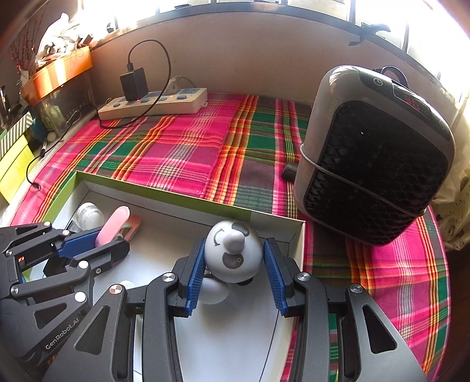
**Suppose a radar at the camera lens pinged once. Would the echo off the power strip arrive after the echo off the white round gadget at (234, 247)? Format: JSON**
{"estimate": "yes"}

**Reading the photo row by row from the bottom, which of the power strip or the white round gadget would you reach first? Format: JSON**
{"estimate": "the white round gadget"}

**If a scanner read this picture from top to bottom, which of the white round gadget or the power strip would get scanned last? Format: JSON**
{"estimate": "the white round gadget"}

